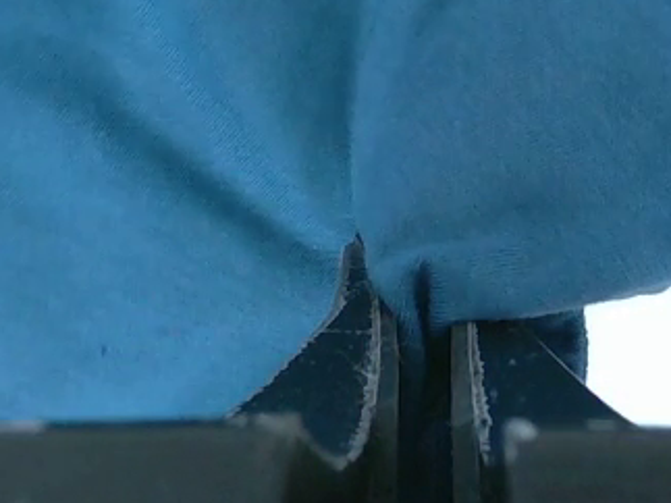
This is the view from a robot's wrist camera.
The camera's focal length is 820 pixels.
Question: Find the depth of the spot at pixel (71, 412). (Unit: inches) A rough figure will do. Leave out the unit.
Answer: 7

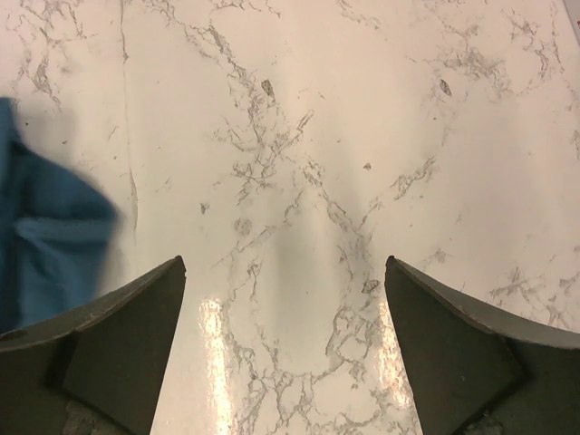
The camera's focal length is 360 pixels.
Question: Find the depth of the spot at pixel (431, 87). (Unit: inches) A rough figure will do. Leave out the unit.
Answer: 10

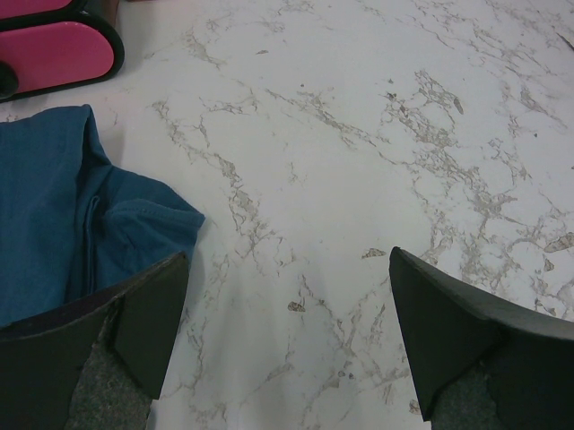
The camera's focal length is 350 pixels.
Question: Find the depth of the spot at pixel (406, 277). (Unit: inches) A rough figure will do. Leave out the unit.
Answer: 5

